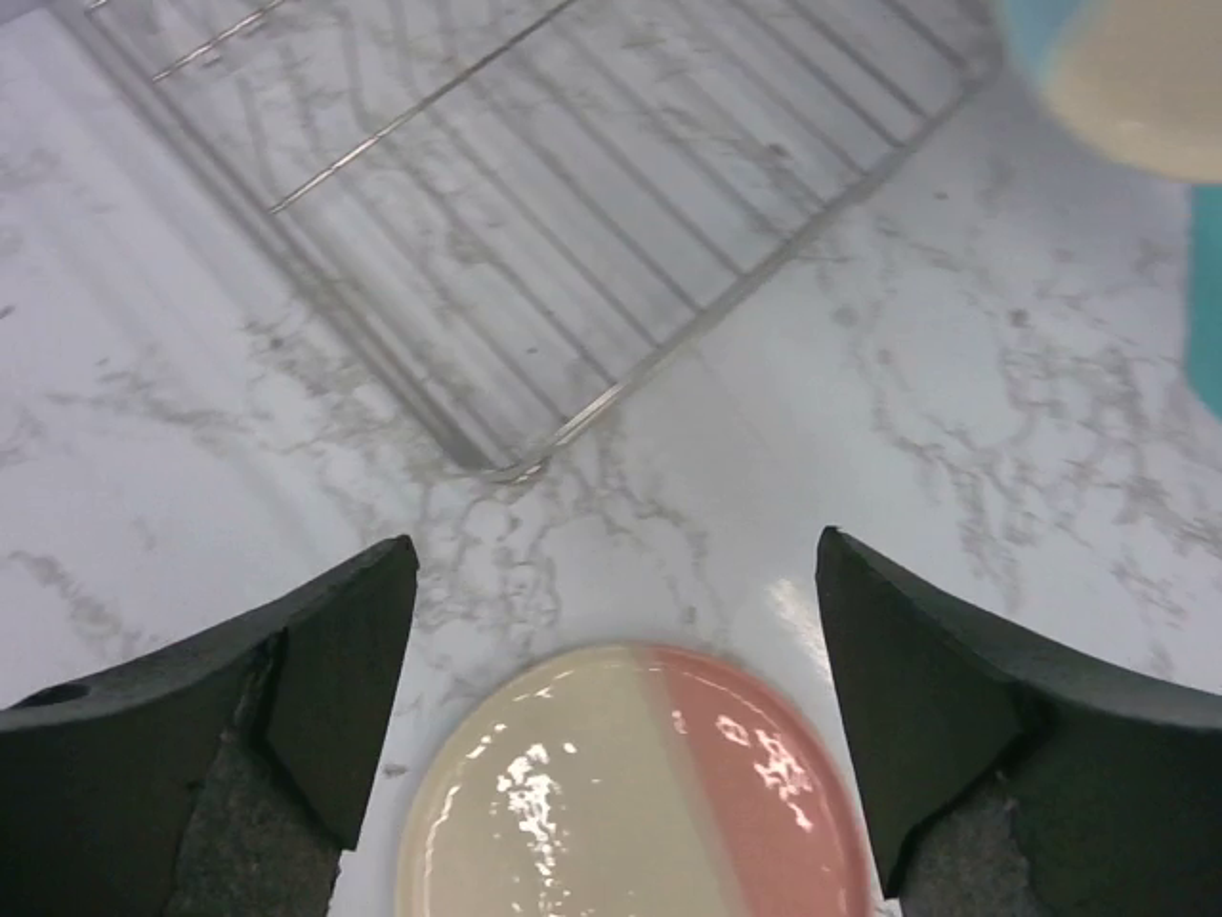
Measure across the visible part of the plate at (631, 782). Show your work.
Physical size ≈ 19.3 cm
Edge pixels: (424, 780), (839, 780)
Size in pixels = 839 − 424 = 415 px
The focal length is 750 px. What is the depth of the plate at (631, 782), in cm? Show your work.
Depth = focal length × physical size / size in pixels = 750 × 19.3 / 415 = 34.9 cm
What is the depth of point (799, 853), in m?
0.337
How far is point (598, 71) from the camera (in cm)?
43.9
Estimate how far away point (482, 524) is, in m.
0.375
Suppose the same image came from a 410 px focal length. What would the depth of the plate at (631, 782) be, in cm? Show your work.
Depth = focal length × physical size / size in pixels = 410 × 19.3 / 415 = 19.1 cm
